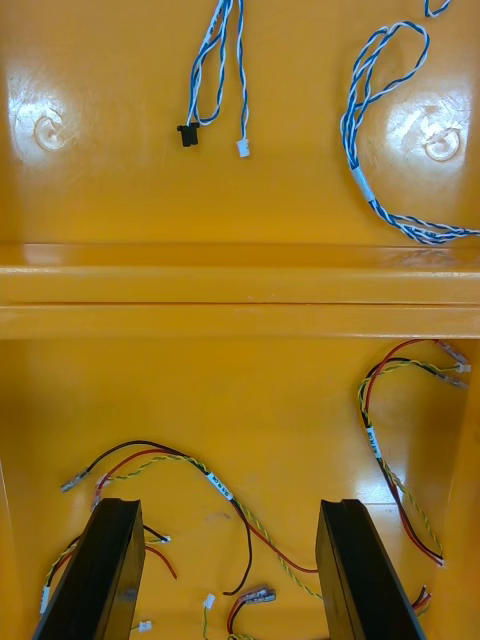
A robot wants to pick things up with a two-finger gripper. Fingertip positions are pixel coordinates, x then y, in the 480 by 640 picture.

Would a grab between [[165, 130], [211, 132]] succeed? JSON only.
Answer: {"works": true}

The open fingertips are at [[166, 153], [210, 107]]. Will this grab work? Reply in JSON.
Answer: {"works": false, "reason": "slips"}

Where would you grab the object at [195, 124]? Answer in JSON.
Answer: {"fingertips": [[156, 128], [219, 133]]}

